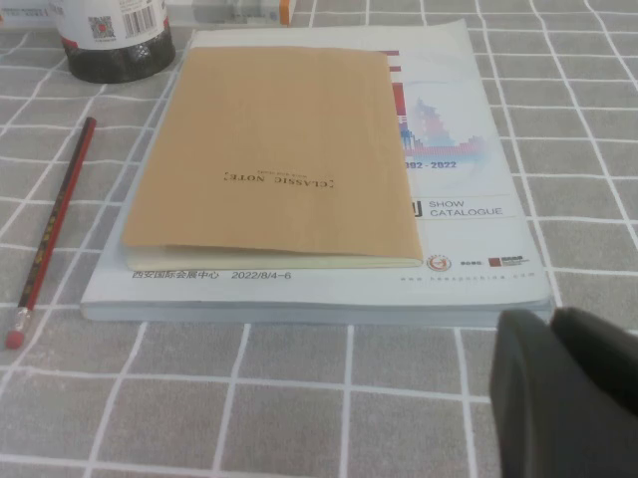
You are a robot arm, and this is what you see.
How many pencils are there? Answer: Just one
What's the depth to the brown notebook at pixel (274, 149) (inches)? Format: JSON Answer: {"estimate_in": 13.3}
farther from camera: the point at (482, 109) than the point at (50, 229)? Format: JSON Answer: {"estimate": true}
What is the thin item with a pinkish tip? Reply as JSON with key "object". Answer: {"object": "pencil"}
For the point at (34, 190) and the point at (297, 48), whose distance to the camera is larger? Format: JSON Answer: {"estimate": "point at (297, 48)"}
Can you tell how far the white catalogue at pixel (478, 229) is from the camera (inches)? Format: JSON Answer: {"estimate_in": 12.0}
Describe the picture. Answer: A brown notebook lies on a thick white show catalogue on a grey checked cloth, with a red and black pencil to the left, a dark container behind, and part of a dark gripper at the lower right.
